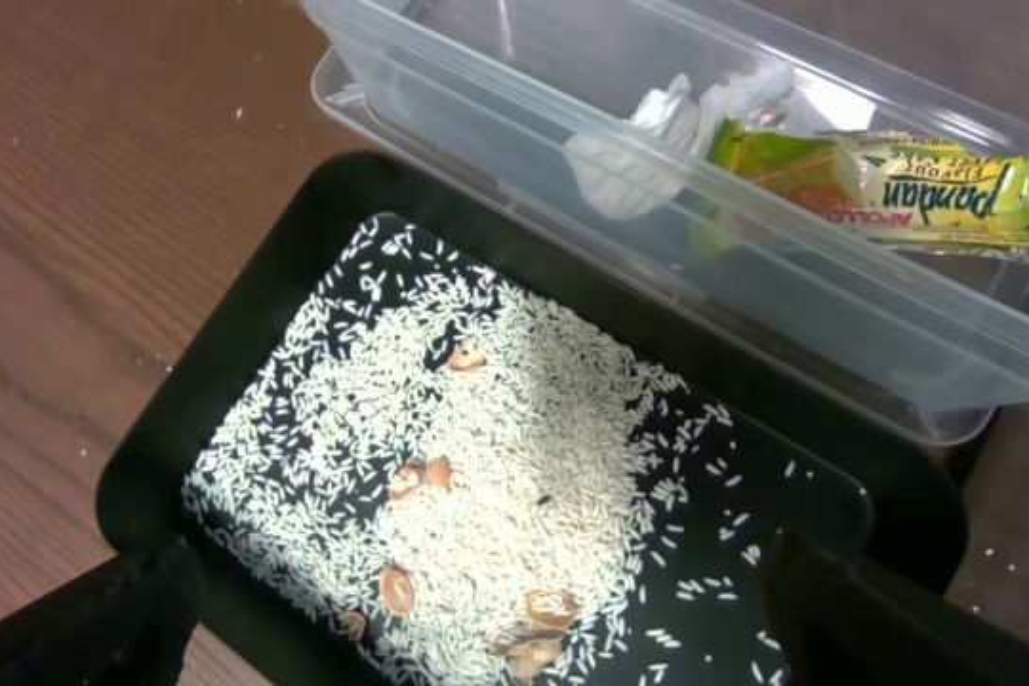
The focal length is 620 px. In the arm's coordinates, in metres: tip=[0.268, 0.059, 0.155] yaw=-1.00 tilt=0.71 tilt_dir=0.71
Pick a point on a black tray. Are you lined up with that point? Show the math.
Black tray: at (363, 187)
Spot straight below the gripper: (516, 525)
Error right in the picture ≈ -0.067 m
Error up in the picture ≈ 0.144 m
Picture right, in the arm's axes = (cos(yaw), sin(yaw)) = (cos(-1.00), sin(-1.00)) = (0.540, -0.841)
Picture up, in the arm's axes = (-sin(yaw), cos(yaw)) = (0.841, 0.540)
Move = error right × picture right + error up × picture up = -0.067 × (0.540, -0.841) + 0.144 × (0.841, 0.540) = (0.085, 0.134) m
Goal = tip + move = (0.268, 0.059) + (0.085, 0.134) = (0.353, 0.193) m
Distance to move = √(0.085² + 0.134²) = 0.159 m
Lined up (within 0.02 m)? 0.159 ≥ 0.02, so no
